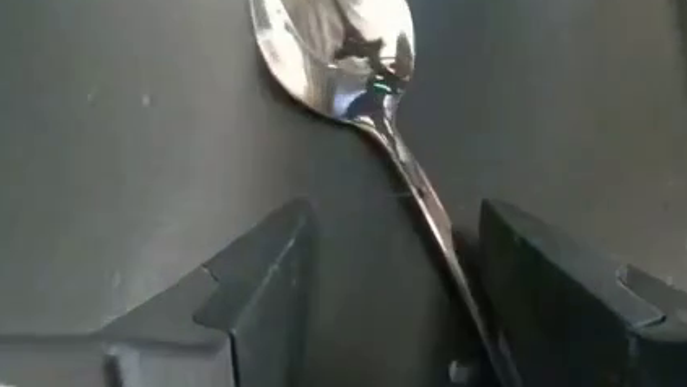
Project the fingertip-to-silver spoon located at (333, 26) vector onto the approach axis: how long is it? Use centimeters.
Roughly 3.3 centimeters.
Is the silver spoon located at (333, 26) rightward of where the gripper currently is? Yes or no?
No.
